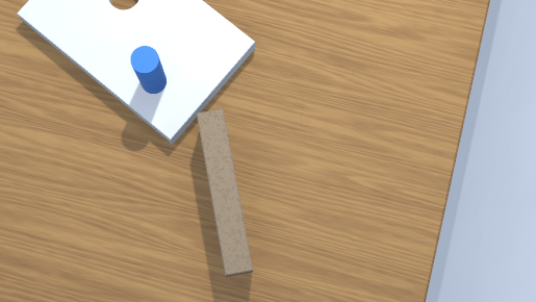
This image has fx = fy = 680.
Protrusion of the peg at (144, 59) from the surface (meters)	0.048
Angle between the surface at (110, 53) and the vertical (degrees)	90
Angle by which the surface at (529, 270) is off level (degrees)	90
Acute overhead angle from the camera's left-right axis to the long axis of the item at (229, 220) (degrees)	79
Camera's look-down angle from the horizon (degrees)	78
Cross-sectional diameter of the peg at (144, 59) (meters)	0.019
